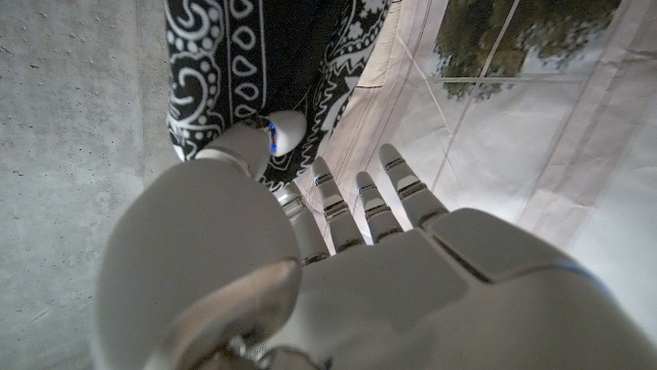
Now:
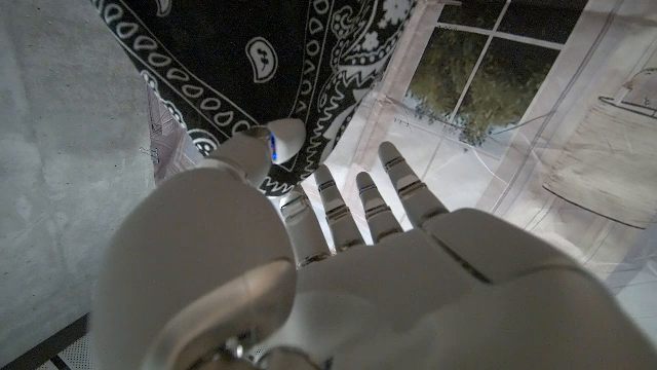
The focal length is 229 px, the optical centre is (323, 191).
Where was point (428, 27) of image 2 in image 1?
out of view
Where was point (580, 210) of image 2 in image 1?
out of view
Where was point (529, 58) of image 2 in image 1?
out of view
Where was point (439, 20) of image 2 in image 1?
out of view
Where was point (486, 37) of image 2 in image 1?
out of view
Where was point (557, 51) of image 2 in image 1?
out of view
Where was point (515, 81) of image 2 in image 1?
out of view
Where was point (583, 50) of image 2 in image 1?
out of view
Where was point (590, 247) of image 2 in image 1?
out of view
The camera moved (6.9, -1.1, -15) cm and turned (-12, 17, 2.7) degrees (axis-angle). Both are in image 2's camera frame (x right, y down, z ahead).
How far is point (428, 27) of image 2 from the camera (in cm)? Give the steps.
Same point in image 1: out of view, so can't triangulate
Depth by eye ≈ 33.1 cm
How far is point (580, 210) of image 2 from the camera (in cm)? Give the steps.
Same point in image 1: out of view, so can't triangulate
Depth by eye ≈ 28.7 cm
